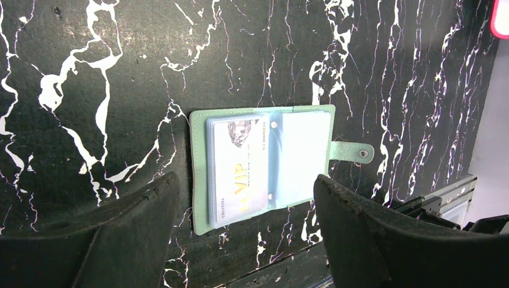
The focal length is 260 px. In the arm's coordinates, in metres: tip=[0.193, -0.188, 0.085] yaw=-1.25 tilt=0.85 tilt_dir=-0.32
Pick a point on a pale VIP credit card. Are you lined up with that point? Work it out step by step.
Pale VIP credit card: pixel (240, 134)
Where the gripper would land if it went straight down: (200, 153)
Error right in the picture ≈ 0.034 m
Error up in the picture ≈ 0.013 m
Picture right, in the arm's axes = (cos(yaw), sin(yaw)) = (cos(-1.25), sin(-1.25)) = (0.315, -0.949)
Picture up, in the arm's axes = (-sin(yaw), cos(yaw)) = (0.949, 0.315)
Move = error right * picture right + error up * picture up = 0.034 * (0.315, -0.949) + 0.013 * (0.949, 0.315) = (0.023, -0.028) m
Goal = tip + move = (0.193, -0.188) + (0.023, -0.028) = (0.216, -0.216) m
Distance to move = sqrt(0.023^2 + (-0.028)^2) = 0.036 m
Lined up (within 0.02 m)? 0.036 >= 0.02, so no
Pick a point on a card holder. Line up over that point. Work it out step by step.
Card holder: pixel (294, 158)
Where the gripper would land if it went straight down: (200, 153)
Error right in the picture ≈ 0.096 m
Error up in the picture ≈ -0.017 m
Picture right, in the arm's axes = (cos(yaw), sin(yaw)) = (cos(-1.25), sin(-1.25)) = (0.315, -0.949)
Picture up, in the arm's axes = (-sin(yaw), cos(yaw)) = (0.949, 0.315)
Move = error right * picture right + error up * picture up = 0.096 * (0.315, -0.949) + (-0.017) * (0.949, 0.315) = (0.014, -0.096) m
Goal = tip + move = (0.193, -0.188) + (0.014, -0.096) = (0.207, -0.284) m
Distance to move = sqrt(0.014^2 + (-0.096)^2) = 0.097 m
Already lined up (within 0.02 m)? 0.097 >= 0.02, so no
